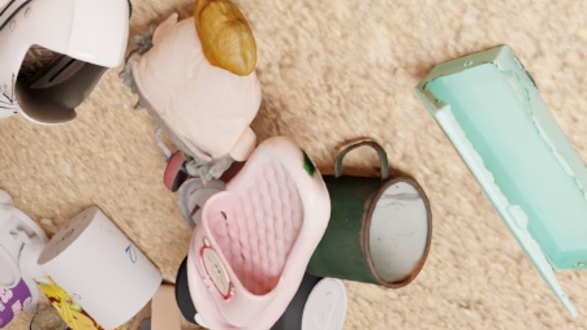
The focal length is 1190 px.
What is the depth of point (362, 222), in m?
0.878
